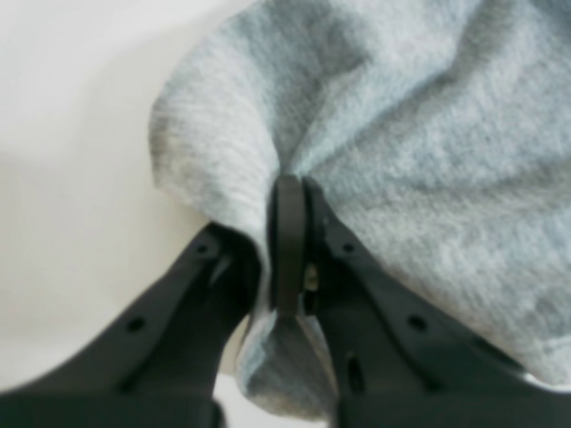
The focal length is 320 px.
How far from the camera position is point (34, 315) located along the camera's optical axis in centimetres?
12.7

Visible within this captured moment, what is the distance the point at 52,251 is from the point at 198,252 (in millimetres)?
81

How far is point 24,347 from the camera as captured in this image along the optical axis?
0.418 feet

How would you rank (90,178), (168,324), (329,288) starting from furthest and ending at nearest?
(90,178) → (329,288) → (168,324)

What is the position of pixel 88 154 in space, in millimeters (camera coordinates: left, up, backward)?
(77, 23, -124)

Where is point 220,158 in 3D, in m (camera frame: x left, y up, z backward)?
(0.020, 0.017, -0.097)

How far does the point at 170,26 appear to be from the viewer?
123mm

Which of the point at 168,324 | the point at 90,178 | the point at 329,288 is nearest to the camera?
the point at 168,324

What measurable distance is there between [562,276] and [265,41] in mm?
139

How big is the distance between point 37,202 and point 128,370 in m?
0.105

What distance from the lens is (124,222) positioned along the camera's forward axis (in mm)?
128

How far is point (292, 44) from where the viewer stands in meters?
0.117

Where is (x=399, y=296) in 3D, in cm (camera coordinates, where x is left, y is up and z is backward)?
(-2.4, -1.7, -6.9)

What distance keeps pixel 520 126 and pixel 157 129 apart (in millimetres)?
134

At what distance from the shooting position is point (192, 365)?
71mm

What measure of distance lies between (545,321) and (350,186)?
3.27 inches

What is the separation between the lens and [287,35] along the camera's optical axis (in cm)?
11.7

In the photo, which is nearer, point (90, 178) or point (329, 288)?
point (329, 288)

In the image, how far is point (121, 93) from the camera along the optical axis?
0.124 meters

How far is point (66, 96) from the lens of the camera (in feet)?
0.400

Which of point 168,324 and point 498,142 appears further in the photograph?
point 498,142

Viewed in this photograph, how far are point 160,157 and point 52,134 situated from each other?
5.7 centimetres
